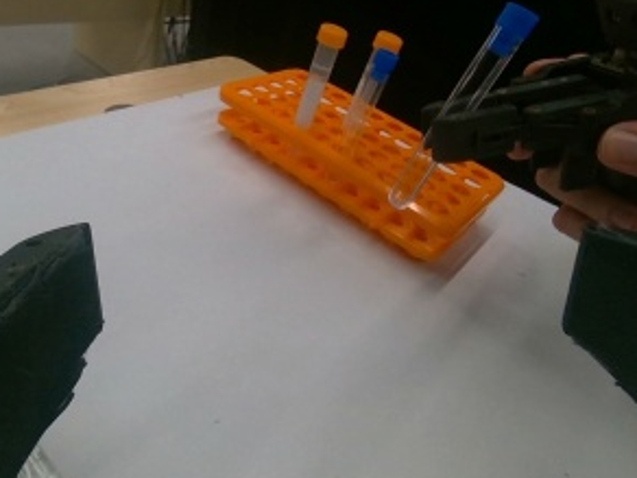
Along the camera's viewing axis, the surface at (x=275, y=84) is 46.0 centimeters out.
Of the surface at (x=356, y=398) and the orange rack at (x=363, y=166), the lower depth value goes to the surface at (x=356, y=398).
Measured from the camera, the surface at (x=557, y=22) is 90.5 centimeters away.
